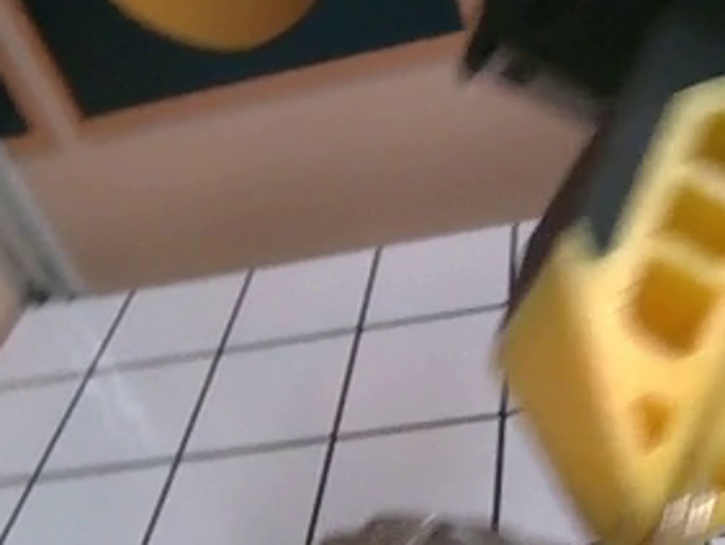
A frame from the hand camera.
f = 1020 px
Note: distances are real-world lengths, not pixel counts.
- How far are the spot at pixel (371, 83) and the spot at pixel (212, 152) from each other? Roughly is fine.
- 14 centimetres
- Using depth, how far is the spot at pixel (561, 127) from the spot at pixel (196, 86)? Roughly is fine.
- 27 centimetres
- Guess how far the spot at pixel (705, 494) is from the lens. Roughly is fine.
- 12 centimetres
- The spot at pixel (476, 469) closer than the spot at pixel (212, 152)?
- yep
